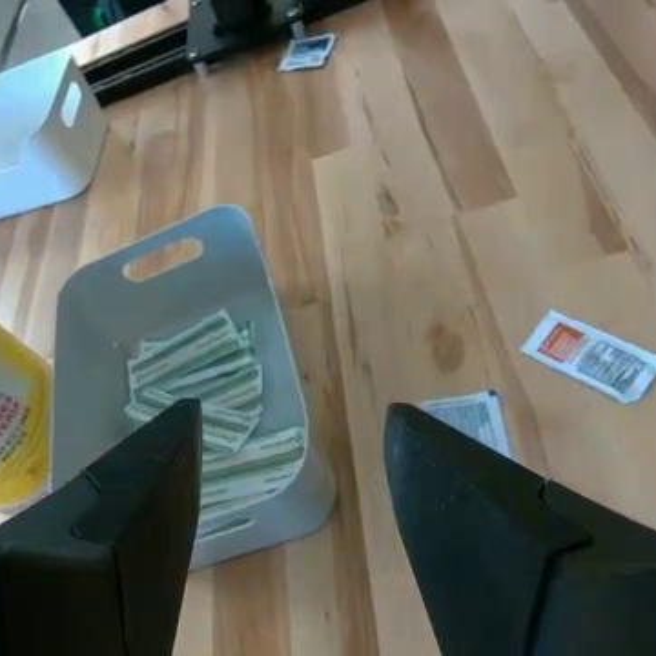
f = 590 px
How far are the fingers' ends from the white packet at (580,348)? Answer in cm. Reply in plain English.
Answer: About 27.0 cm straight-line.
